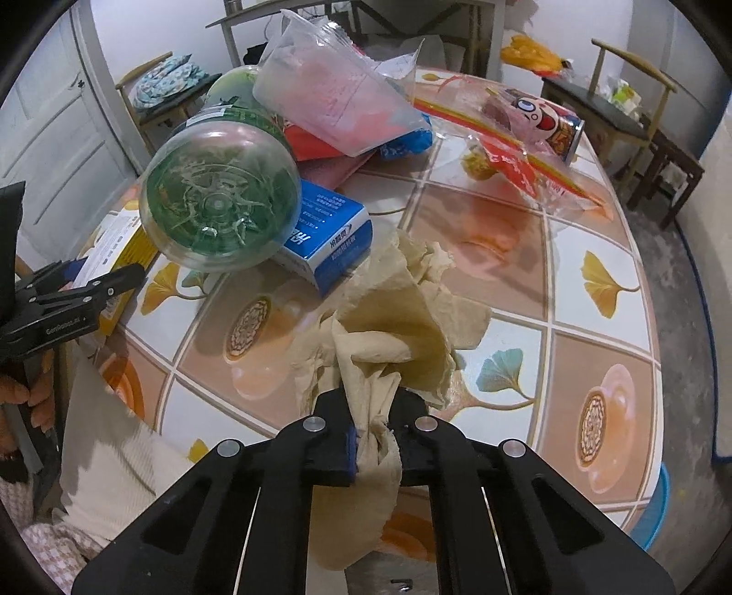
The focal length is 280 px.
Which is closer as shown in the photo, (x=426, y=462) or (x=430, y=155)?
(x=426, y=462)

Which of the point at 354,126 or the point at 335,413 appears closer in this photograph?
the point at 335,413

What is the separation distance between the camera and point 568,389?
0.386ft

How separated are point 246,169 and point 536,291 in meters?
0.160

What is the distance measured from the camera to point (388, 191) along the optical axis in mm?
196

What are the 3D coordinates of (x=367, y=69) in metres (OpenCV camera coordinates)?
(-0.004, -0.110, 0.099)

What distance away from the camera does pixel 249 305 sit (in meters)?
0.153

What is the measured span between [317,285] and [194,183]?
0.081 m

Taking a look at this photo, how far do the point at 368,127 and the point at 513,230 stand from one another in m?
0.116

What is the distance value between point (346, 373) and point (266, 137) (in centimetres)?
8.7

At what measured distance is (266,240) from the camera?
0.111 meters

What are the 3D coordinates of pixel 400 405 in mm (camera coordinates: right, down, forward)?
(8, 35, 91)

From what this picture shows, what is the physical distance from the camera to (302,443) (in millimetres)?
69

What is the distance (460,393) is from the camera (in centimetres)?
12.3

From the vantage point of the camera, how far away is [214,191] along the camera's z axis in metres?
0.085

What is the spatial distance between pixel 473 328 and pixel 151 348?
0.196 m

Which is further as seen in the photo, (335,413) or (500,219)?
(500,219)

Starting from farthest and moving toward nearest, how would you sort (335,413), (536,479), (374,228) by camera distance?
(374,228)
(335,413)
(536,479)

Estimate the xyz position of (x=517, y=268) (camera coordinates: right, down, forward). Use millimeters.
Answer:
(87, -21, 156)

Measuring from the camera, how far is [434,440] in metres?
0.071

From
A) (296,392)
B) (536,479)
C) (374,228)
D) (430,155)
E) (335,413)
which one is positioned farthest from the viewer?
(430,155)

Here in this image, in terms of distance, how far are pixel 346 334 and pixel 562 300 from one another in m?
0.132

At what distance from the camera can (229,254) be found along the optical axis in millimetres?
110
